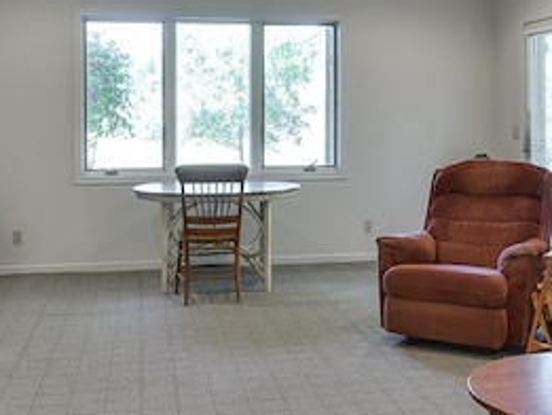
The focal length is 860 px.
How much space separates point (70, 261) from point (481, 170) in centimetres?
352

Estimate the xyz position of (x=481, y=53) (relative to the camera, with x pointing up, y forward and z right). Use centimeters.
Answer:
(137, 743, 183)

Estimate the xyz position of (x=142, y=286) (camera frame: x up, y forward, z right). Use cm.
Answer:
(-57, 643, -96)

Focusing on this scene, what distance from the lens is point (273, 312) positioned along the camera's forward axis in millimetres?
5580

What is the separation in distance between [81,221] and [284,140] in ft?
5.82

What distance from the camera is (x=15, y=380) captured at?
426 cm

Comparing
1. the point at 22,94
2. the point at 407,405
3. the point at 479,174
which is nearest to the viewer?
the point at 407,405

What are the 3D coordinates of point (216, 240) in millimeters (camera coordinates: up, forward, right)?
(-214, 5930, -393)

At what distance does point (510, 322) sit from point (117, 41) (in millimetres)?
4120

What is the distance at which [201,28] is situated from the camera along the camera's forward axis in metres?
7.14

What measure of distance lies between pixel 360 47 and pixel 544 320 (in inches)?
144

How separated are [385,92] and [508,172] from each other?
2.54 m

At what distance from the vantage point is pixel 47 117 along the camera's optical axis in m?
6.93

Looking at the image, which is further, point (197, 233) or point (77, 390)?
point (197, 233)

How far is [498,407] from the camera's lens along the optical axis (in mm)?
2290

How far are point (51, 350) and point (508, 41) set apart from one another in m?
4.51

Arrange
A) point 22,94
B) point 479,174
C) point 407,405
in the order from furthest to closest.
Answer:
point 22,94 → point 479,174 → point 407,405

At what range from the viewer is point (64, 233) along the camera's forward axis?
7013mm

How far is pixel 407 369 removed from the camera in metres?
4.26

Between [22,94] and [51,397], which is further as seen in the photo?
[22,94]

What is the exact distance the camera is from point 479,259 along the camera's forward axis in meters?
4.94

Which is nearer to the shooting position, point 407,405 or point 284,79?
point 407,405

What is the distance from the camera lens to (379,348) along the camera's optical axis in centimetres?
465
